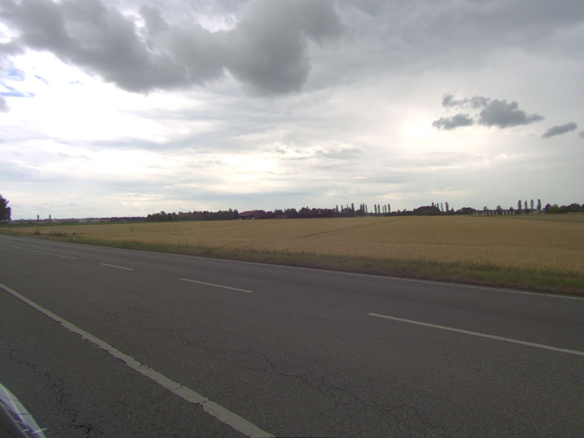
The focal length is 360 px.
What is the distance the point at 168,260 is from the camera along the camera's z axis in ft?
50.7

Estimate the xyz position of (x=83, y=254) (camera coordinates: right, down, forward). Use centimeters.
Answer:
(-1101, 182, 1942)

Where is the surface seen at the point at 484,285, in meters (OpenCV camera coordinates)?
(4.55, 1.52, 8.51)

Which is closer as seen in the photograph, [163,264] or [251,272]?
[251,272]

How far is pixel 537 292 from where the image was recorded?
7.56 metres

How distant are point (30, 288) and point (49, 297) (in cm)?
177

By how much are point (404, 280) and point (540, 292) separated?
2.91m

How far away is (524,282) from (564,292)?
94cm

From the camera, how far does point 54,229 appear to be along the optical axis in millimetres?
47575

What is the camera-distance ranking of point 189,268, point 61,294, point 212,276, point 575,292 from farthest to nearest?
point 189,268 > point 212,276 > point 61,294 > point 575,292

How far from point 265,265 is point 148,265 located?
426cm

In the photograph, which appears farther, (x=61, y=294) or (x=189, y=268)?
(x=189, y=268)

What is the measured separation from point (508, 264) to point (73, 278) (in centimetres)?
1318

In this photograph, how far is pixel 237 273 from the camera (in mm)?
10974

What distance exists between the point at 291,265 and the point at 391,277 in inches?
162

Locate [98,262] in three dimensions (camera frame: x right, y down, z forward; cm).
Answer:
(-781, 171, 1488)

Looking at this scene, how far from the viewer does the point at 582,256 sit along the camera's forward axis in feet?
43.2

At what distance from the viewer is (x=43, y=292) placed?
820 cm

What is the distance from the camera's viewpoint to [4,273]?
11.6m

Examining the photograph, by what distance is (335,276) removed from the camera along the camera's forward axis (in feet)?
33.4

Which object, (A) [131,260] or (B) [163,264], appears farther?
(A) [131,260]

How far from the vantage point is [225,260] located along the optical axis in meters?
15.0

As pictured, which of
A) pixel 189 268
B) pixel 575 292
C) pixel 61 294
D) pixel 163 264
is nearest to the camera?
pixel 575 292
